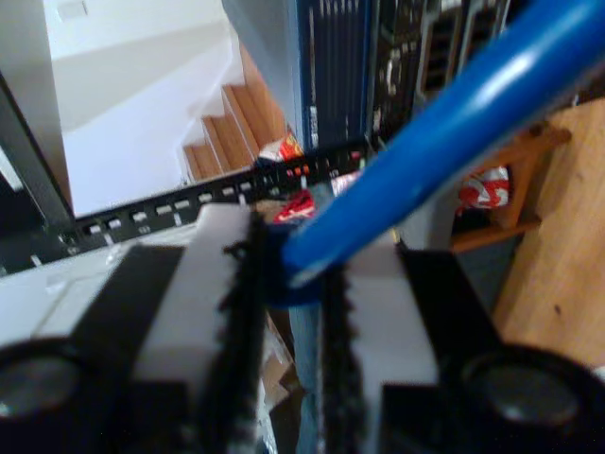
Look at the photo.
In the comparison between pixel (122, 47) and pixel (577, 228), the closer to the camera is pixel (577, 228).
In the comparison between pixel (168, 330) and pixel (440, 73), the closer to the camera is pixel (168, 330).
In the comparison between pixel (172, 46) and pixel (318, 42), the closer to the camera is pixel (318, 42).
Pixel (91, 39) sits 3.0 m from the camera.
In the real scene, pixel (91, 39) and pixel (440, 73) are separated by 3.0 m, point to point.
Pixel (577, 228) and pixel (318, 42) sit about 1.7 m from each other.
Measured point to point, pixel (122, 47) and pixel (172, 46) are 0.3 m apart.
